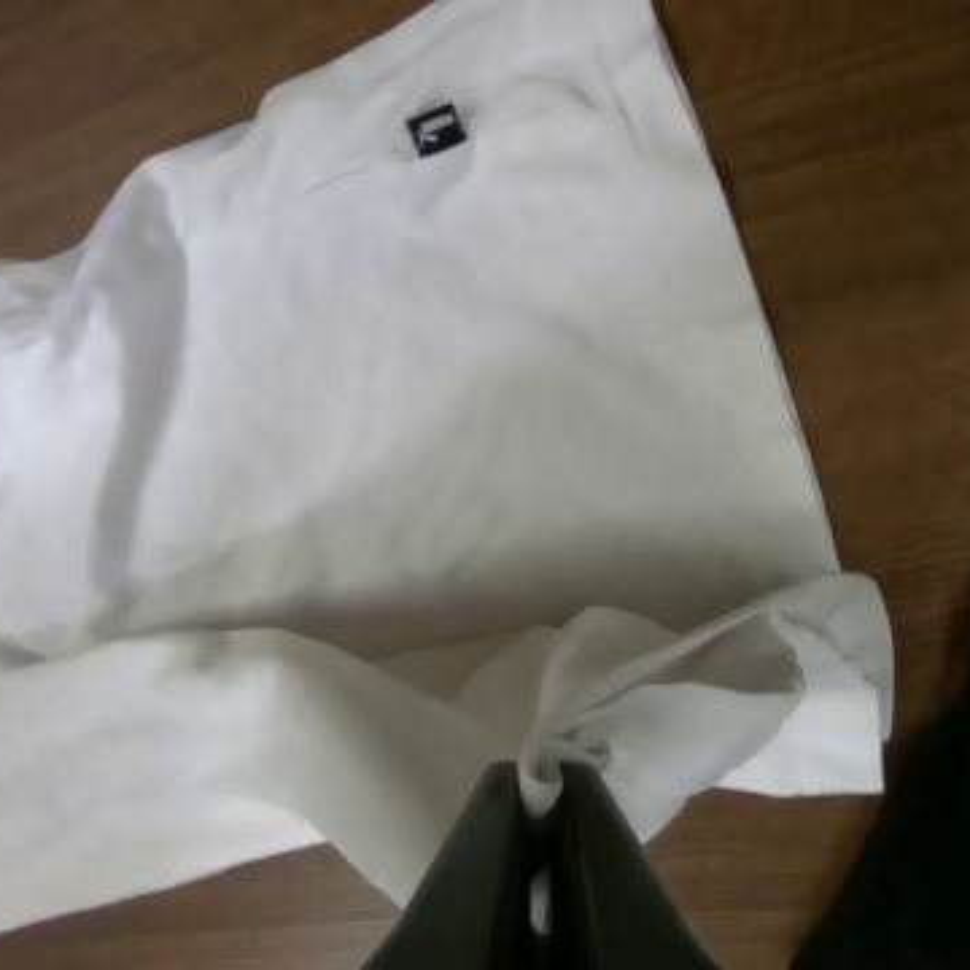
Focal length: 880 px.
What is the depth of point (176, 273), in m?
0.326
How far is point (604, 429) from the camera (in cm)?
29.2
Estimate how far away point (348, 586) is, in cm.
32.4
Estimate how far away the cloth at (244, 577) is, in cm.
33.4
